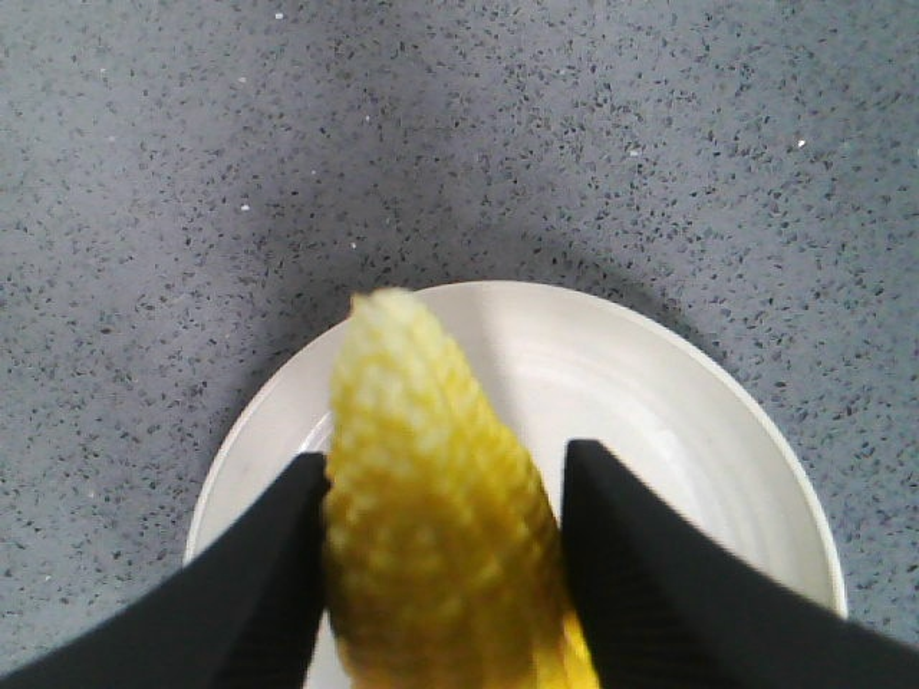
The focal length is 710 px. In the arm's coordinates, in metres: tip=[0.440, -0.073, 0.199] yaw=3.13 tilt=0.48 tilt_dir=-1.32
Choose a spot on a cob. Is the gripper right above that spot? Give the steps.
Cob: pixel (431, 487)
Spot straight below the gripper: (444, 491)
Offset right in the picture: about 0.001 m
Offset up in the picture: about 0.004 m
Picture right, in the arm's axes = (cos(yaw), sin(yaw)) = (cos(3.13), sin(3.13)) = (-1.000, 0.012)
Picture up, in the arm's axes = (-sin(yaw), cos(yaw)) = (-0.012, -1.000)
Move = offset right * picture right + offset up * picture up = 0.001 * (-1.000, 0.012) + 0.004 * (-0.012, -1.000) = (-0.001, -0.004) m
Goal = tip + move = (0.440, -0.073) + (-0.001, -0.004) = (0.439, -0.077) m
Length of the move = sqrt((-0.001)^2 + (-0.004)^2) = 0.004 m
Lined up (within 0.02 m)? 0.004 < 0.02, so yes
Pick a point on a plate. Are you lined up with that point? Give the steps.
Plate: pixel (646, 389)
Spot straight below the gripper: (444, 491)
Offset right in the picture: about 0.053 m
Offset up in the picture: about 0.016 m
Picture right, in the arm's axes = (cos(yaw), sin(yaw)) = (cos(3.13), sin(3.13)) = (-1.000, 0.012)
Picture up, in the arm's axes = (-sin(yaw), cos(yaw)) = (-0.012, -1.000)
Move = offset right * picture right + offset up * picture up = 0.053 * (-1.000, 0.012) + 0.016 * (-0.012, -1.000) = (-0.053, -0.015) m
Goal = tip + move = (0.440, -0.073) + (-0.053, -0.015) = (0.387, -0.088) m
Length of the move = sqrt((-0.053)^2 + (-0.015)^2) = 0.055 m
Lined up (within 0.02 m)? 0.055 >= 0.02, so no
